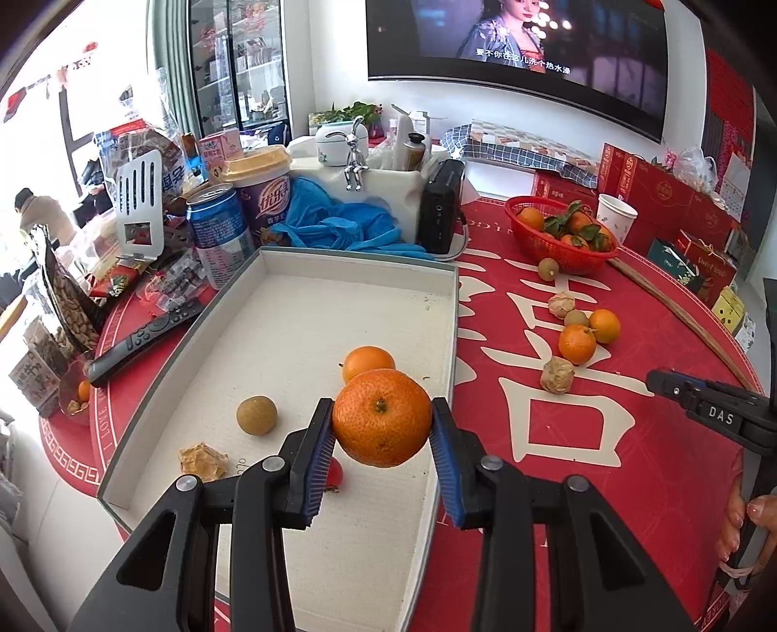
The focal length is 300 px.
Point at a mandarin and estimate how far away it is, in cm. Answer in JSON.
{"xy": [381, 416], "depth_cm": 9.5}
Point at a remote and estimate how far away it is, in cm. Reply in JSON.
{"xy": [146, 341], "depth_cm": 23.2}
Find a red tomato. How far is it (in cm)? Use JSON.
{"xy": [334, 478], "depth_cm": 15.3}
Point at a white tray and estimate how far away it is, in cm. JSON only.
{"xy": [286, 301], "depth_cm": 28.2}
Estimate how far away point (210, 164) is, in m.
0.284
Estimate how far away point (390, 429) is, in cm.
9.4
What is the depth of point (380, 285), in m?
0.292
